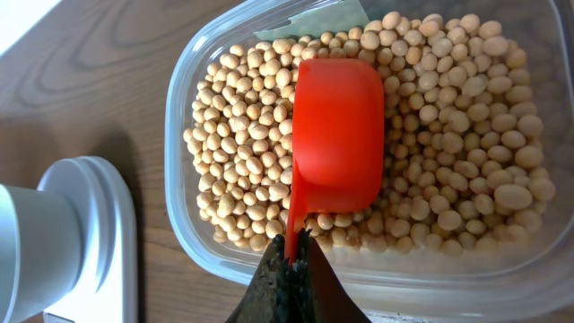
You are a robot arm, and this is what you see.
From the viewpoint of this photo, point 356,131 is 10 cm away.
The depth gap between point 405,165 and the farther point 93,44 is 23 cm.
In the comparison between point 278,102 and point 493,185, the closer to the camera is point 493,185.
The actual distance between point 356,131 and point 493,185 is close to 5 cm.
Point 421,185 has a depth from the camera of 11 cm.
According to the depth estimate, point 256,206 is 13 cm from the camera.
